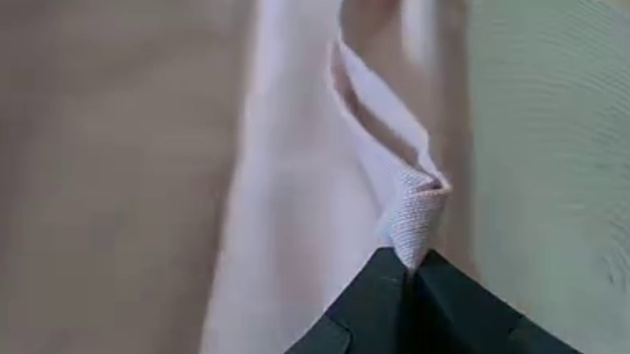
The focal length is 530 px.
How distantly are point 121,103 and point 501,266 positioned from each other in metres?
0.146

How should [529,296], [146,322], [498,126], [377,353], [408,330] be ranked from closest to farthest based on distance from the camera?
1. [377,353]
2. [408,330]
3. [146,322]
4. [529,296]
5. [498,126]

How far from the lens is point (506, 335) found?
6.8 centimetres

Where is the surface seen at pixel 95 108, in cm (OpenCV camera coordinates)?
(-7.0, -2.2, 17.4)

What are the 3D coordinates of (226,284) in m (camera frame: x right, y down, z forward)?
(-0.026, 0.032, 0.158)

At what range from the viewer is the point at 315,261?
0.526 ft

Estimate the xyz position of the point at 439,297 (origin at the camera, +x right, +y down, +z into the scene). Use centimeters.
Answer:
(2.0, 1.9, 8.1)

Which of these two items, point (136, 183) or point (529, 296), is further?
point (529, 296)

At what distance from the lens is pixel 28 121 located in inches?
6.52

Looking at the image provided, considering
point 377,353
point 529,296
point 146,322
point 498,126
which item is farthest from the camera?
point 498,126

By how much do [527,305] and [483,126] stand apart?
0.253ft

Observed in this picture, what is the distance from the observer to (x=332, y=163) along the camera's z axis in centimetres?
17.2

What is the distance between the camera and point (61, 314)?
0.476ft

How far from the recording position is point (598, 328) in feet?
0.642

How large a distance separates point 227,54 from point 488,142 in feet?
0.367

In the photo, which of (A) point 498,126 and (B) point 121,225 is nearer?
(B) point 121,225

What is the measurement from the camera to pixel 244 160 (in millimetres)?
176

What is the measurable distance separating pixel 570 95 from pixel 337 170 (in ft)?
0.485

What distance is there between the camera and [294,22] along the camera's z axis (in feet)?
0.653

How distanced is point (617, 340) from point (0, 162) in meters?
0.222

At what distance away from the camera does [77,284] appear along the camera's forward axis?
5.87 inches

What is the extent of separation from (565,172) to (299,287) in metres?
0.140

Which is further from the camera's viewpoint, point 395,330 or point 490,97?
point 490,97
